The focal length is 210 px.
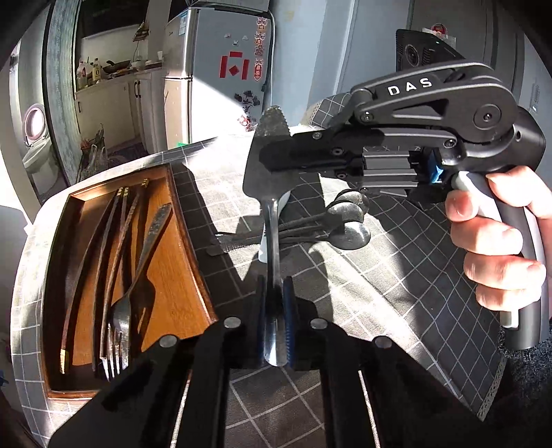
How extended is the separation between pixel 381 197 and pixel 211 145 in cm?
32.5

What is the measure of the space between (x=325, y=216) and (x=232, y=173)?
0.516ft

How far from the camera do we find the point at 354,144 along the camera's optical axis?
9.9 cm

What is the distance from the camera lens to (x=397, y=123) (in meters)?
0.078

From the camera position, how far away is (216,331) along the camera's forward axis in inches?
2.81

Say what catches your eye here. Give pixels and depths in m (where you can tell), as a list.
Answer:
- worktop [397,276]: 0.211 m
- gleaming steel server [273,224]

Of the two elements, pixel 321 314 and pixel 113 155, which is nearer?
pixel 321 314

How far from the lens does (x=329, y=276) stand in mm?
204

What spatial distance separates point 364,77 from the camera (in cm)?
83.3

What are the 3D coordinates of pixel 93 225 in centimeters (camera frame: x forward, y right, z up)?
(19.4, -22.6, 0.3)

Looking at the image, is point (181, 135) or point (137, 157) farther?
point (137, 157)

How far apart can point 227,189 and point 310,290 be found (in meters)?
0.178

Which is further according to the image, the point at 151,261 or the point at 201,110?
the point at 201,110

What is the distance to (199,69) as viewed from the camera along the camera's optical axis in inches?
23.78

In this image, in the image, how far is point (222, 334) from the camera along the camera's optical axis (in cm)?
7.0

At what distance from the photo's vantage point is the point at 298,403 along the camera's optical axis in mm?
116

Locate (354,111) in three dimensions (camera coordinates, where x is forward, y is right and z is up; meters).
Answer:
(0.079, 0.036, 0.052)

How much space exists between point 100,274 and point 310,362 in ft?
0.660
